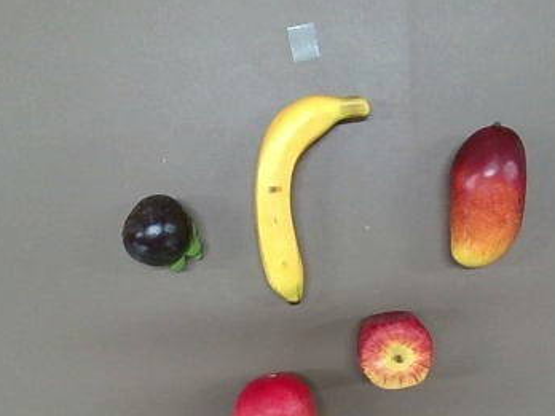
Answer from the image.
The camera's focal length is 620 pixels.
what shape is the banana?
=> it's long and curved, bending over at the stem end.
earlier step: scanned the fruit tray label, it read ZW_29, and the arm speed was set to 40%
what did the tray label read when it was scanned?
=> it read ZW_29
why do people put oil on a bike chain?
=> it cuts down friction and rust so the chain runs smoothly.
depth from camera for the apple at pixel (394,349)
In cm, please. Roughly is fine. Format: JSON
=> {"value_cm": 51}
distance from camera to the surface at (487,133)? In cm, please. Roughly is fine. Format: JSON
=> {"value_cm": 52}
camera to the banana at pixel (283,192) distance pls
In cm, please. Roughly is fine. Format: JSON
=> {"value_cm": 53}
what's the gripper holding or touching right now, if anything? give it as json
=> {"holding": null, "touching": null}
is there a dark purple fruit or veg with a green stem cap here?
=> yes, there is
